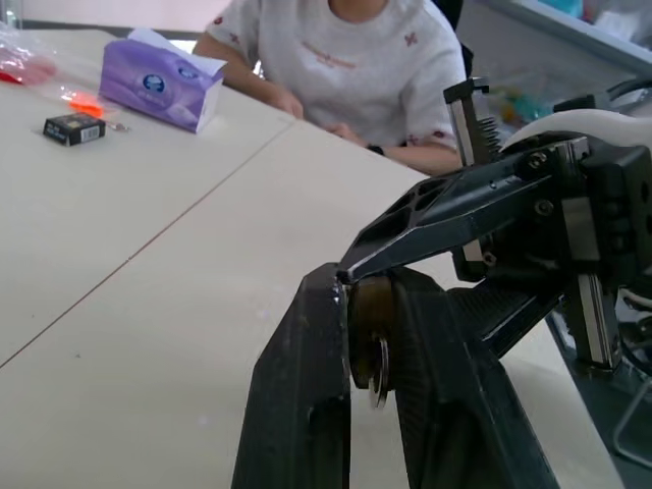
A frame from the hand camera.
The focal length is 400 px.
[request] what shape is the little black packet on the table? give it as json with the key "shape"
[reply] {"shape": "rectangular box"}
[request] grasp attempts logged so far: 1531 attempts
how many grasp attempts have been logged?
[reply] 1531 attempts
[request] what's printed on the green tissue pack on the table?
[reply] the tissue pack is actually purple, and it has a dark blue logo on it.
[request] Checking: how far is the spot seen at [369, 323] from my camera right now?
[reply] roughly 8.2 cm
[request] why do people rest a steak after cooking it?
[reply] resting helps the meat hold on to its juices when you slice it.
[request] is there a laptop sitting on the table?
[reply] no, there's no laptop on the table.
